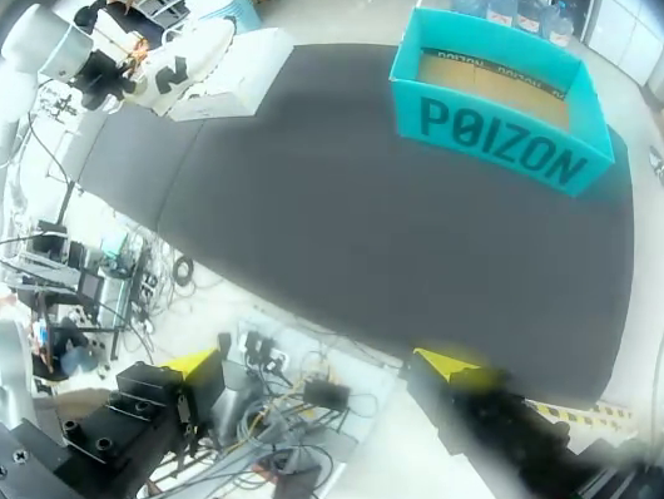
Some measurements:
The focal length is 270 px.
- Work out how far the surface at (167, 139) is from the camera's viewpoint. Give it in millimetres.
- 724 mm
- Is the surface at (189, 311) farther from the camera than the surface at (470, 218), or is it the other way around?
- the surface at (189, 311)
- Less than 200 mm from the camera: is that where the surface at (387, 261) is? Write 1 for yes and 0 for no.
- 0
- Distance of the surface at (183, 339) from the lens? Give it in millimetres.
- 1452 mm
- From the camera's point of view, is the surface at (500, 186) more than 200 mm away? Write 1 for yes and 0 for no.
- 1
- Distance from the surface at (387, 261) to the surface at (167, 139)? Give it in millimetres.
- 817 mm
